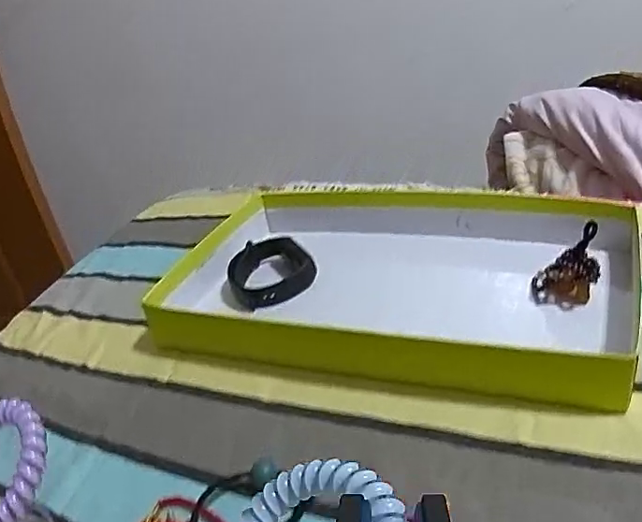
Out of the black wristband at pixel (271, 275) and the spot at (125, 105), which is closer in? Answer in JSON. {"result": "black wristband at pixel (271, 275)"}
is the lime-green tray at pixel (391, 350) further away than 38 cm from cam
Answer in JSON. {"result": false}
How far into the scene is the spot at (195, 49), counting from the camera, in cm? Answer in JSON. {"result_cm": 124.3}
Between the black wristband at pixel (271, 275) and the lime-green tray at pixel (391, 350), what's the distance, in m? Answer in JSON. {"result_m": 0.148}
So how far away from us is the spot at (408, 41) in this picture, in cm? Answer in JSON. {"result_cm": 126.3}
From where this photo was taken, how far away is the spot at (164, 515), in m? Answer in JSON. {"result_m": 0.236}
